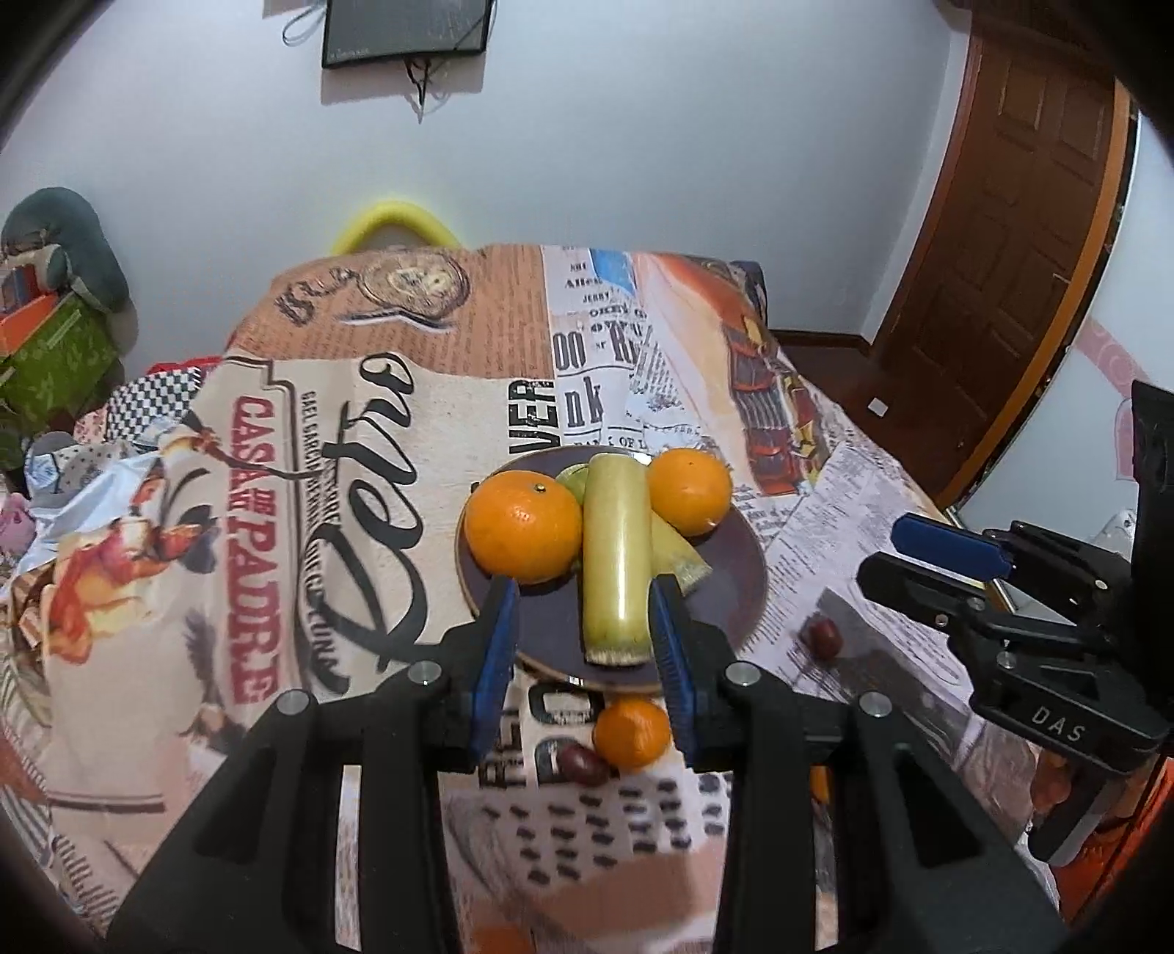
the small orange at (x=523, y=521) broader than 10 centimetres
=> No.
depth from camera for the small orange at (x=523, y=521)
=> 22.9 centimetres.
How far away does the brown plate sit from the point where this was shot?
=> 26.2 centimetres.
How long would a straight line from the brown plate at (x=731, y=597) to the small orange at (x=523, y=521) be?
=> 13.7 centimetres.
